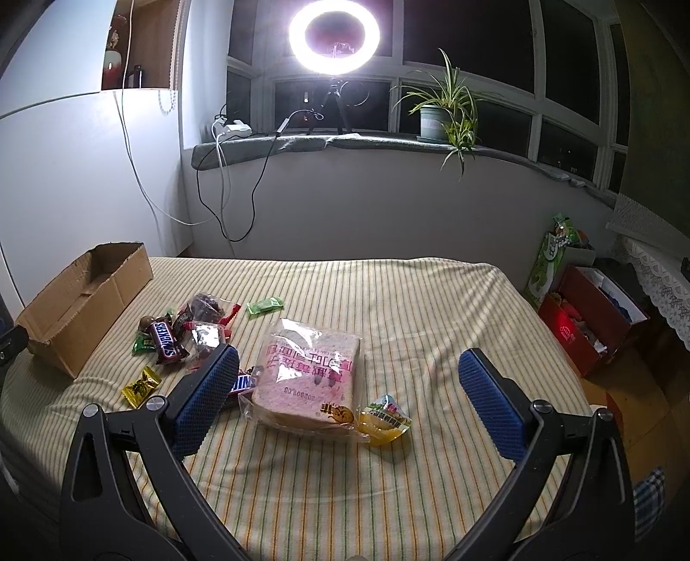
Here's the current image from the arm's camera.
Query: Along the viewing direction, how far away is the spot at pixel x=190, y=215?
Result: 751mm
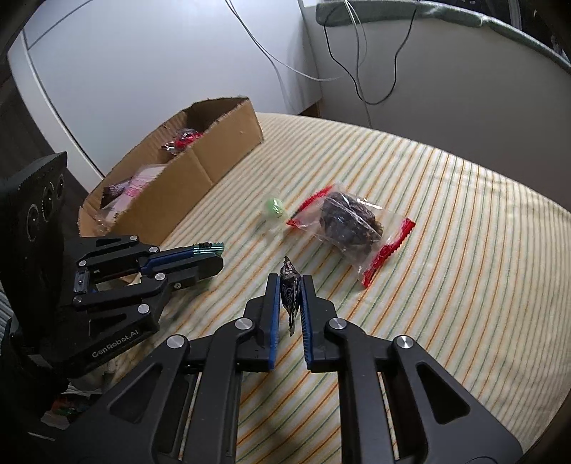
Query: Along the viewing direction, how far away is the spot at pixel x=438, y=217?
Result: 149mm
